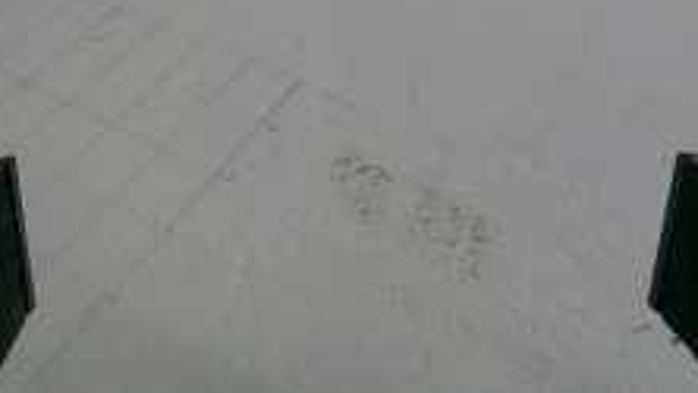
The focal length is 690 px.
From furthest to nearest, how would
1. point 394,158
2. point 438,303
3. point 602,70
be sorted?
point 602,70 > point 394,158 > point 438,303

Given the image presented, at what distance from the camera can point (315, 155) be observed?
201 millimetres

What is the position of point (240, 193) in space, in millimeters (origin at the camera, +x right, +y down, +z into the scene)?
(-31, -1, 189)

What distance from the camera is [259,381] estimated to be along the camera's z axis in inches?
6.09

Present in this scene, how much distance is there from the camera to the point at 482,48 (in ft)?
0.78

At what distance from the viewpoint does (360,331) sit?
0.17 m

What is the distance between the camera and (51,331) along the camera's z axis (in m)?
0.16

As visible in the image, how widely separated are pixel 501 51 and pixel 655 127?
5.3 cm

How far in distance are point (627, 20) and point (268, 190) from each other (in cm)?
15.0

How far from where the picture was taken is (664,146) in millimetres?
213

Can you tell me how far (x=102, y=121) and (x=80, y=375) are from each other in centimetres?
8.4

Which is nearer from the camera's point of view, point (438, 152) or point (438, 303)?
point (438, 303)

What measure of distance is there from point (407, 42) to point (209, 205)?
9.6cm

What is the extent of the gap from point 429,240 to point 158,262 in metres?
0.07

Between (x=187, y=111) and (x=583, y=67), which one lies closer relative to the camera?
(x=187, y=111)

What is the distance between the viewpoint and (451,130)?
0.21 m

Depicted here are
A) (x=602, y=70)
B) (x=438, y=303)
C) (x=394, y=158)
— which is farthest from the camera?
(x=602, y=70)

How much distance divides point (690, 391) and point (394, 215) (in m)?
0.08

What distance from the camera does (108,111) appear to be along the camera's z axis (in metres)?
0.21

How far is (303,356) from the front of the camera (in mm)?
160

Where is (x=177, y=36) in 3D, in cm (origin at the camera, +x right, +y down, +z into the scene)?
(-6.1, -5.7, 23.3)

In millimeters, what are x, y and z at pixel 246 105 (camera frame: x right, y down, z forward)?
(-33, -29, 213)

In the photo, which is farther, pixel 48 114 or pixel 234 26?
pixel 234 26
